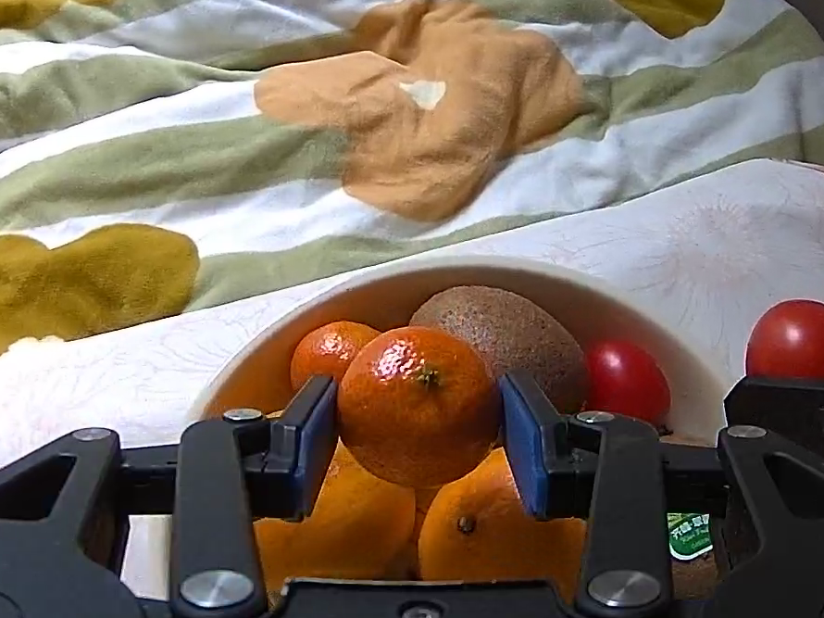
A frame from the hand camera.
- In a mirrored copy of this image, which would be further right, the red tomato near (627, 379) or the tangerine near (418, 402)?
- the tangerine
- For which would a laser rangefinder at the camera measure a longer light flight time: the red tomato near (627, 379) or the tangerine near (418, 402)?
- the red tomato
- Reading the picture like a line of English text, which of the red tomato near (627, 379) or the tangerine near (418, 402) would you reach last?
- the red tomato
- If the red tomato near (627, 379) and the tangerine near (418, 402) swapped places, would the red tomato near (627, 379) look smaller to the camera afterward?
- no
